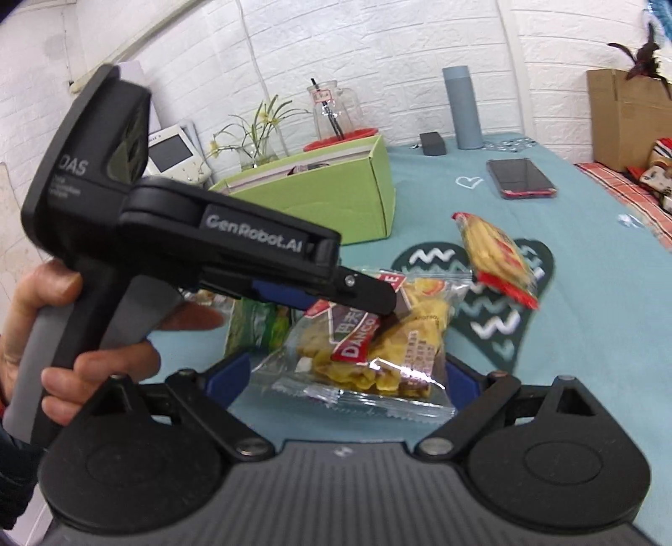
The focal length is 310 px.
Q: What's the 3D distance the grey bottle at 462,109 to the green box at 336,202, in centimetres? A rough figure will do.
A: 44
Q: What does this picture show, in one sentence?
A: A hand-held gripper is positioned around a clear snack packet on a cloth-covered table scattered with household items.
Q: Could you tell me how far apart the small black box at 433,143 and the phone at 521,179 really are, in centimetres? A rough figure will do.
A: 27
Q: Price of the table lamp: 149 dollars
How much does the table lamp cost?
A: The table lamp costs 149 dollars.
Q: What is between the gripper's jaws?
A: A clear packet of yellow snacks
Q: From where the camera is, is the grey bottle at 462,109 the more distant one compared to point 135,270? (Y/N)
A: Y
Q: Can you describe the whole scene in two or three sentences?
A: A hand holds a black and grey gripper device over a table covered with a blue-green cloth, with packaged snacks near its jaws. Behind it are a light green box, a phone lying flat, a grey cylinder and a glass jug. A white brick-patterned wall runs along the back, with a cardboard box to the right.
